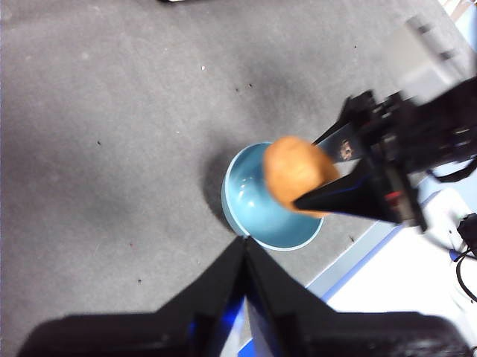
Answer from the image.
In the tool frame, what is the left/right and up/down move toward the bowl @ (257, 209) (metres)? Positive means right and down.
0.015, 0.102
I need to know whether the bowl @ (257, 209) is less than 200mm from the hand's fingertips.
Nope.
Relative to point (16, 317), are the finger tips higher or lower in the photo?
Higher.
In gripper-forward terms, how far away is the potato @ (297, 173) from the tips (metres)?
0.161
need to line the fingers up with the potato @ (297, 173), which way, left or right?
right
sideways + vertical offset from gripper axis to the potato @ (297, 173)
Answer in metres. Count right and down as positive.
0.044, 0.024
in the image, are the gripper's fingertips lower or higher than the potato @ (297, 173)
Lower.
